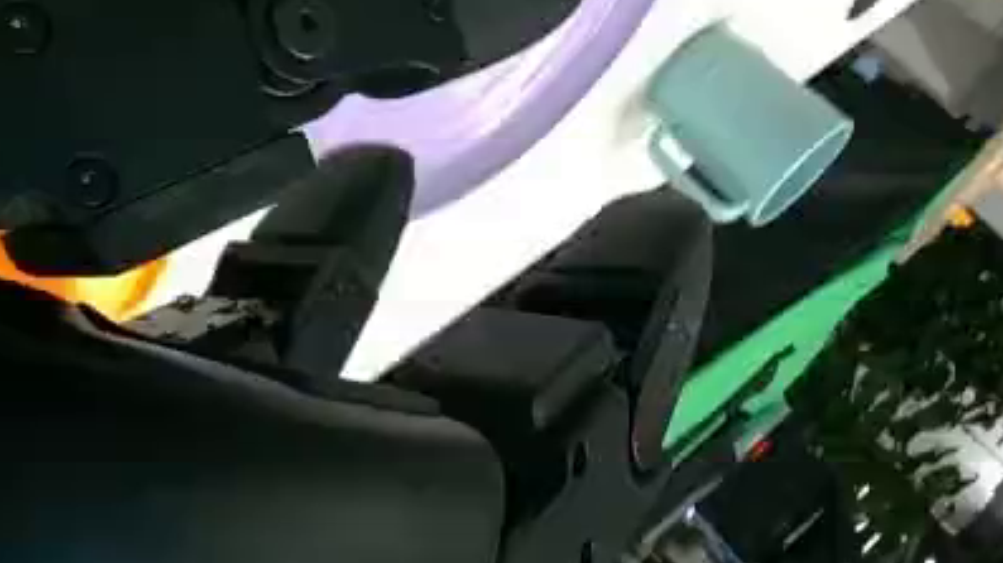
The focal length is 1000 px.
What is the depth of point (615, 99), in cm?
54.8
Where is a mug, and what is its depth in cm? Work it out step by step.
Location: (741, 142)
Edges: (657, 69), (805, 188)
Span in pixels = √((805 - 657)² + (188 - 69)²) = 190 px
Physical span ≈ 11.3 cm
Depth = focal length × physical span / span in pixels = 1000 × 11.3 / 190 = 59.5 cm
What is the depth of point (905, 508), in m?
4.084
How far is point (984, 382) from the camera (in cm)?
406.9
